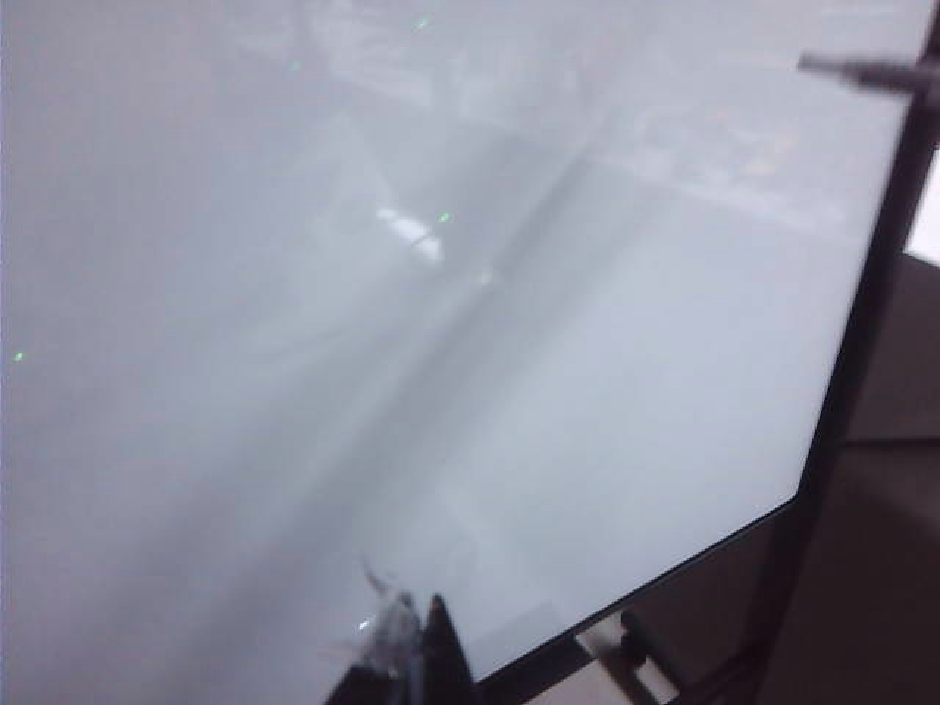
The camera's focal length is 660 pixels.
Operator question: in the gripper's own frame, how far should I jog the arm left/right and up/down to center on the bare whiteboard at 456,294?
Move the gripper 0.9 cm to the left and 7.7 cm down.
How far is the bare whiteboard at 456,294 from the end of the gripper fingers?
My estimate: 30.0 cm.
